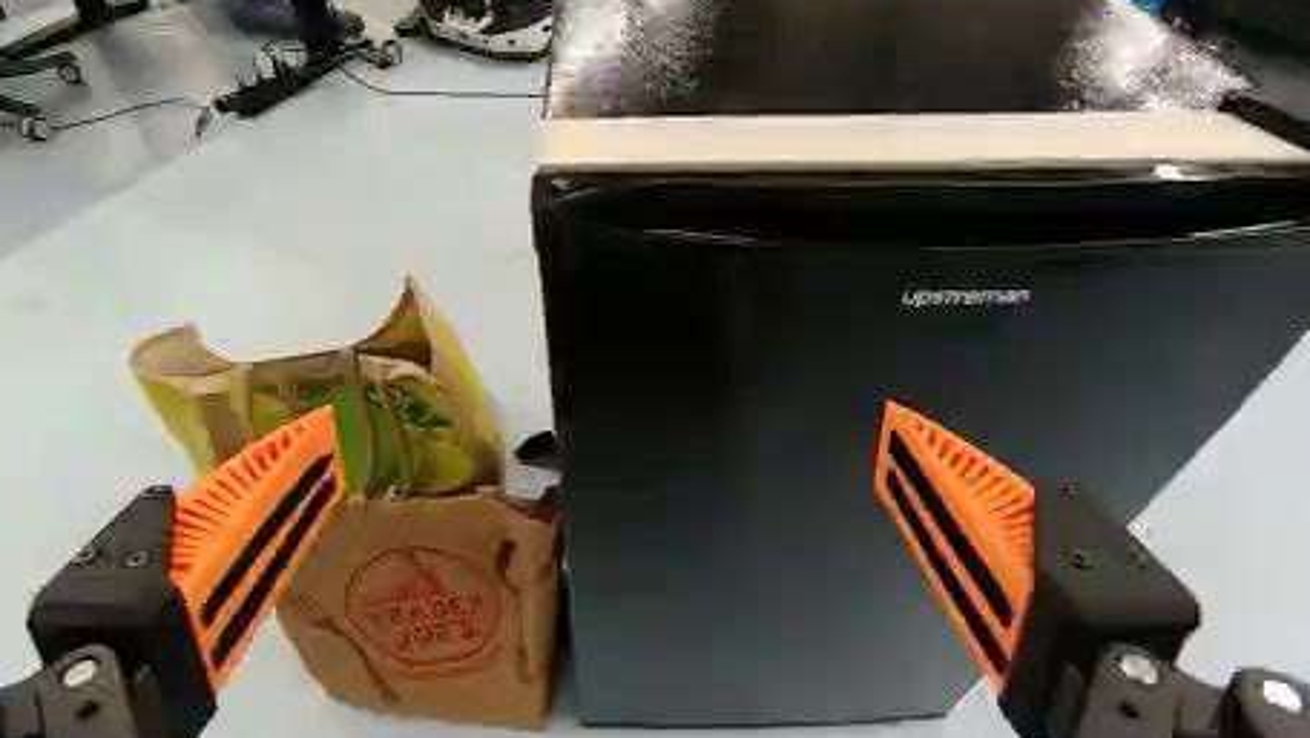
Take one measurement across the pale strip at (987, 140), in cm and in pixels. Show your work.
Actual span ≈ 41.1 cm
Edge pixels: (538, 144), (1282, 138)
Span in the image = √((1282 − 538)² + (144 − 138)²) = 744 px
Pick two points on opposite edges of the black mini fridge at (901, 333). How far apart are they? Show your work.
Actual span ≈ 44.2 cm
Edge pixels: (547, 333), (1302, 333)
Span in the image = 1302 − 547 = 755 px
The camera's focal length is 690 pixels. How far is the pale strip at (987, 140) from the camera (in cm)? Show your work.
Distance = focal length × actual span ÷ span in the image = 690 × 41.1 ÷ 744 = 38.1 cm
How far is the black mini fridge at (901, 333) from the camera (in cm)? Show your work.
Distance = focal length × actual span ÷ span in the image = 690 × 44.2 ÷ 755 = 40.4 cm
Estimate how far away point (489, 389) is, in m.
1.210
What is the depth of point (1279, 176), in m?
0.335
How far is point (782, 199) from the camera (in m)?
0.335
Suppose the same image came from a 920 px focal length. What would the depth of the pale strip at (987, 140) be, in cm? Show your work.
Distance = focal length × actual span ÷ span in the image = 920 × 41.1 ÷ 744 = 50.8 cm
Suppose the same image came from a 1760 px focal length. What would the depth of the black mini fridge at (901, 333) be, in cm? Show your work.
Distance = focal length × actual span ÷ span in the image = 1760 × 44.2 ÷ 755 = 103.0 cm
